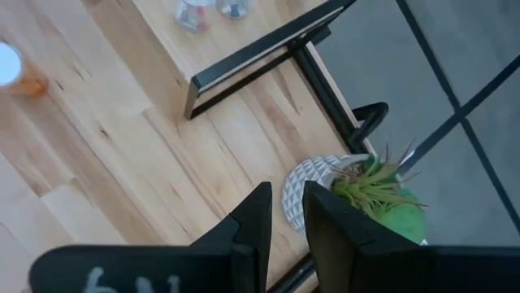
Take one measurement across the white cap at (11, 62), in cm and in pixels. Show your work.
Physical span ≈ 3.6 cm
Endpoints: (11, 46), (11, 83)
Span in the image = 83 - 46 = 37 px
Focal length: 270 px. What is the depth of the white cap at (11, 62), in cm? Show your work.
Distance from the camera = focal length * physical span / span in the image = 270 * 3.6 / 37 = 26.3 cm
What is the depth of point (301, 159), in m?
0.435
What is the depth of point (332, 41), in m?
1.360
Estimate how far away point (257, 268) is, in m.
0.073
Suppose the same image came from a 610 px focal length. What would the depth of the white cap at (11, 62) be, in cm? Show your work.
Distance from the camera = focal length * physical span / span in the image = 610 * 3.6 / 37 = 59.4 cm
